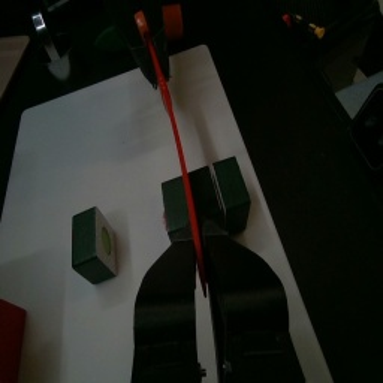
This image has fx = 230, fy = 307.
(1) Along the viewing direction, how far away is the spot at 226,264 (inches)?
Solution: It's roughly 3.5 in from the lens.
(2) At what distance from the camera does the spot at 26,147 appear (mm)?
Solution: Approximately 284 mm.
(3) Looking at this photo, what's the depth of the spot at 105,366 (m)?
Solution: Looks like 0.158 m.
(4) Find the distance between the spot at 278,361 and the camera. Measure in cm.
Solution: About 6.7 cm from the camera.
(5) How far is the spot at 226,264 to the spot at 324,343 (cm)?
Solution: approx 9.8 cm
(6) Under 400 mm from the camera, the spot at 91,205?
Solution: Yes
